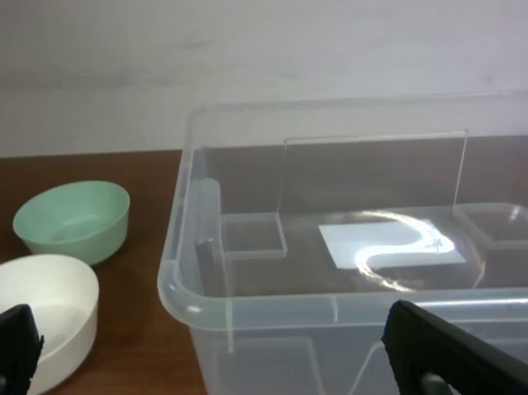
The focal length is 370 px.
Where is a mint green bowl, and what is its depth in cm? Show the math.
Pixel: (71, 221)
Edges: (18, 211), (126, 227)
Size in pixels = sqrt((126 - 18)^2 + (227 - 211)^2) = 109 px
Real size ≈ 11.6 cm
Depth = focal length * real size / size in pixels = 370 * 11.6 / 109 = 39.4 cm
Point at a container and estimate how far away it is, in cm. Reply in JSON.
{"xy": [330, 224], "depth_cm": 41.1}
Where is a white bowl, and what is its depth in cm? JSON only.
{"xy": [48, 282], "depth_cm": 31.5}
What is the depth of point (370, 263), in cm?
35.3
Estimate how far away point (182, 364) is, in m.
0.27
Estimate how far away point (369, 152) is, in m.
0.38
